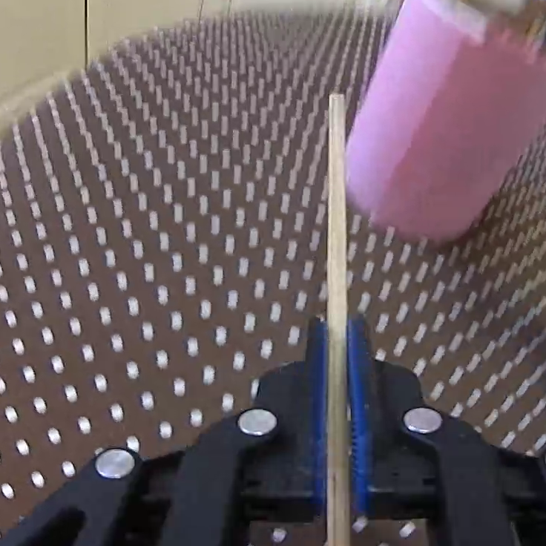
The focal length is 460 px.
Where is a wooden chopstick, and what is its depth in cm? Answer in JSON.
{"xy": [337, 324], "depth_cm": 12.1}
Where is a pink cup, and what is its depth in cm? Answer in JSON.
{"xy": [458, 96], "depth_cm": 15.4}
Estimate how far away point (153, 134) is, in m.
0.212
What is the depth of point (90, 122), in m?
0.206
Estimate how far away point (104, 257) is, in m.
0.160
